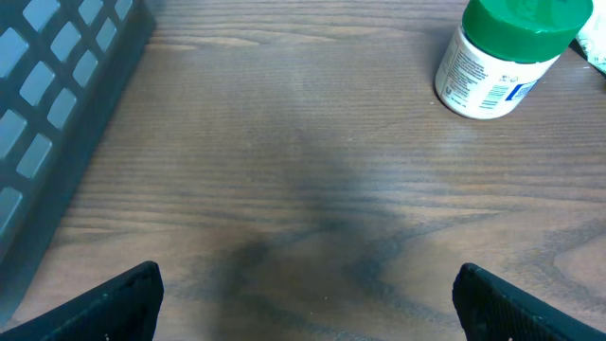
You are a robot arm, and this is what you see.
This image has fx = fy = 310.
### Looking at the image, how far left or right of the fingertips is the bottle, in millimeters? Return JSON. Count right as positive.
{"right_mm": 123}

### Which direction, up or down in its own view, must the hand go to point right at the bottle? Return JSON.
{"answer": "up"}

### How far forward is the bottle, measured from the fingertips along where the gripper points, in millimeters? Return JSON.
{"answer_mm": 125}

